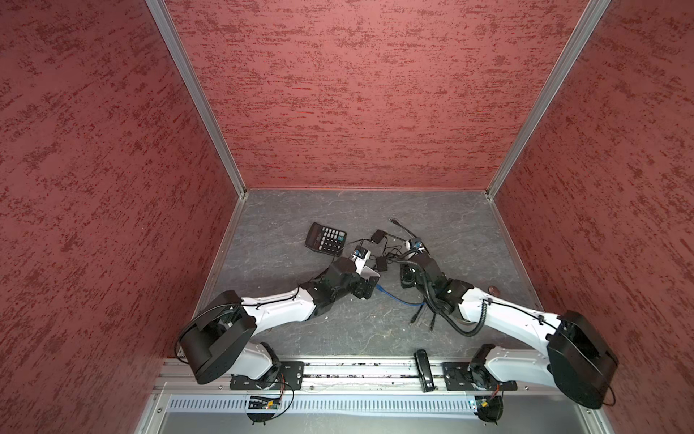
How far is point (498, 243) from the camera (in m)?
1.06
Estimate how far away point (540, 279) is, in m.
0.96
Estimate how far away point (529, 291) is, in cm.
97.9
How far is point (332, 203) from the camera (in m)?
1.19
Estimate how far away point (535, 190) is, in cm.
98.9
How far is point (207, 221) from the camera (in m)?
1.00
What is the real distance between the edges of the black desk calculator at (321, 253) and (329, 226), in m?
0.12
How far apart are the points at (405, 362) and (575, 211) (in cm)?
69.8
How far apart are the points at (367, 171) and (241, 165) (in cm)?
56.1
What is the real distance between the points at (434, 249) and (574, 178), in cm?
50.0
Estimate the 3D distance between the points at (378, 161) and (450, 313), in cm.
71.4
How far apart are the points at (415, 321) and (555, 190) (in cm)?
64.8
